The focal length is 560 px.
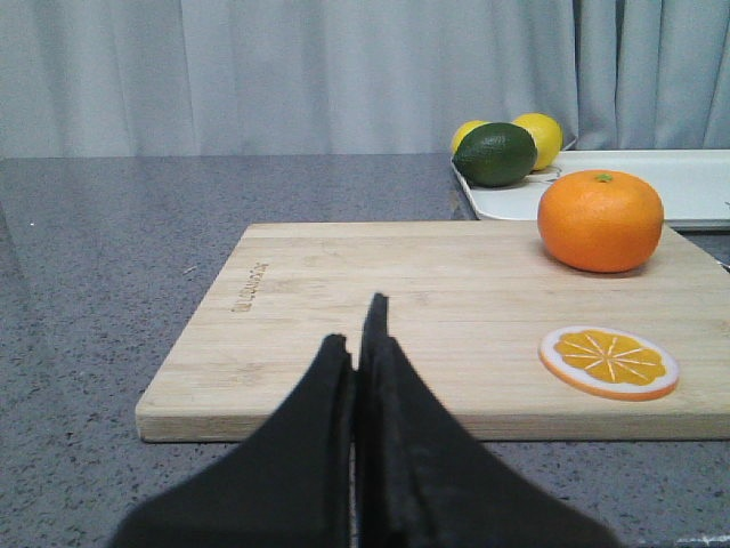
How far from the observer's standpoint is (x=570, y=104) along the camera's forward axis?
759 mm

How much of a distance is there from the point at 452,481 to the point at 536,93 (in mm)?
779

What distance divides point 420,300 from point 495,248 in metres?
0.10

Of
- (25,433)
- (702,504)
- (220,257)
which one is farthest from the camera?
(220,257)

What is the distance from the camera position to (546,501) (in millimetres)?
64

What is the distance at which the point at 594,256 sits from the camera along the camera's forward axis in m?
0.34

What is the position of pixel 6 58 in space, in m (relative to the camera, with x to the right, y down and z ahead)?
(-0.462, -0.243, 0.723)

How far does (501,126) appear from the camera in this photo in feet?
1.92

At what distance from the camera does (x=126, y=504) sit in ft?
0.68

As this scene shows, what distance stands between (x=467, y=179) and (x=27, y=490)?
477 mm

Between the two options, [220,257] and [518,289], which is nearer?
[518,289]

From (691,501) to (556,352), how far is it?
8.0 cm

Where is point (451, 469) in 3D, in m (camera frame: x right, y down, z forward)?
(0.011, 0.028, 0.070)

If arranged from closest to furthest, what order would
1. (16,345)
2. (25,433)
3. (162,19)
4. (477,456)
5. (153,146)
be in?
1. (477,456)
2. (25,433)
3. (16,345)
4. (162,19)
5. (153,146)

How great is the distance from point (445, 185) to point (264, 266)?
30.3 cm

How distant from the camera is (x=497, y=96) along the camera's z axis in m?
0.77

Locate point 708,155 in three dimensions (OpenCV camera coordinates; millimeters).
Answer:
(423, -114, 696)

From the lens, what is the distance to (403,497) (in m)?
0.07

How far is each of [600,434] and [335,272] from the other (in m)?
0.18

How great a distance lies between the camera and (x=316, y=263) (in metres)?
0.38

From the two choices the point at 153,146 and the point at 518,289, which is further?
the point at 153,146

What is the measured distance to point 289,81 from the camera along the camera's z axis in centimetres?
74.4

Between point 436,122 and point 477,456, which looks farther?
point 436,122
